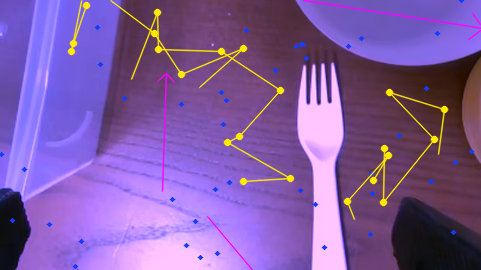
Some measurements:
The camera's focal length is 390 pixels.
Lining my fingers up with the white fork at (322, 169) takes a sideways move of 7 cm to the right.
